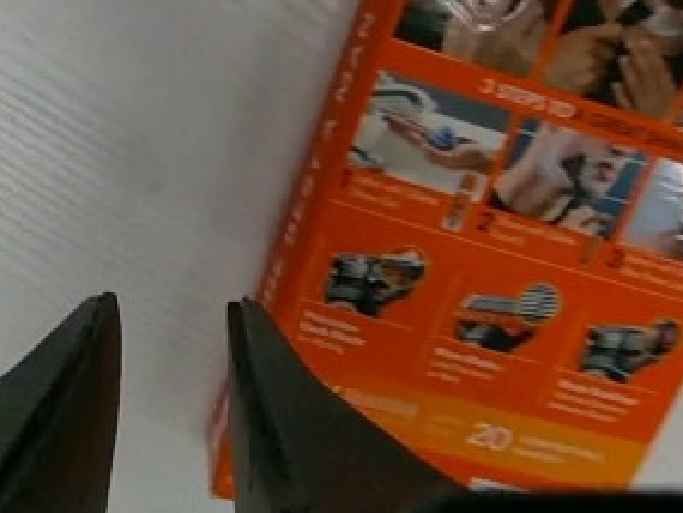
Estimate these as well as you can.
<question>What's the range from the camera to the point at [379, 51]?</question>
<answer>19.3 cm</answer>
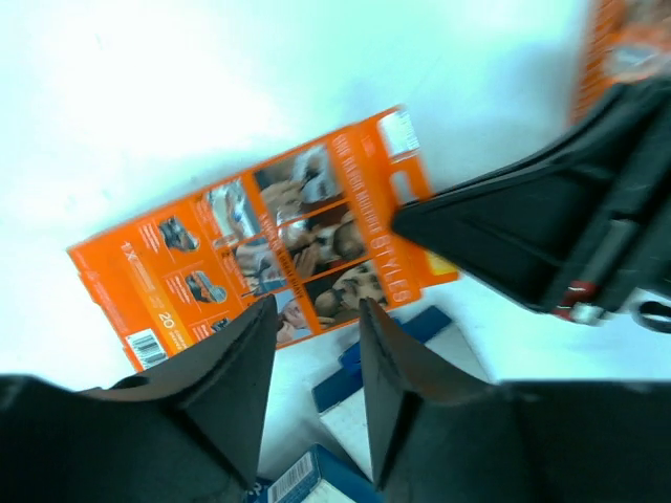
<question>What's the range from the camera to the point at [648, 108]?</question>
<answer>14.5 cm</answer>
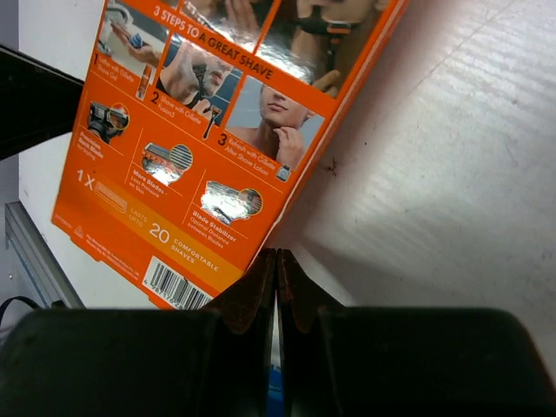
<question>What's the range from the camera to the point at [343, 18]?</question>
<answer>9.8 cm</answer>
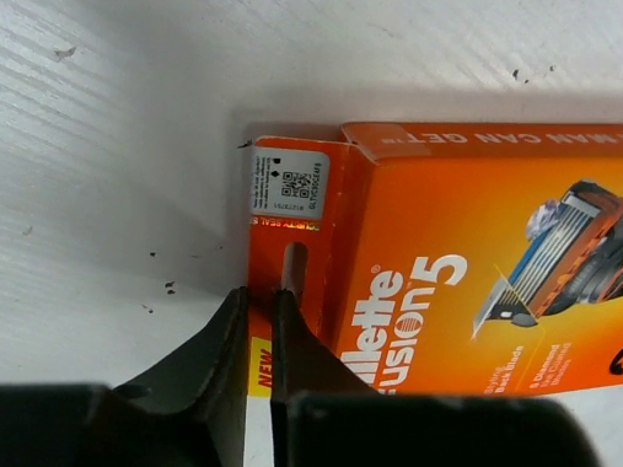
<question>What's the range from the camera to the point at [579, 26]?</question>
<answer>13.2 cm</answer>
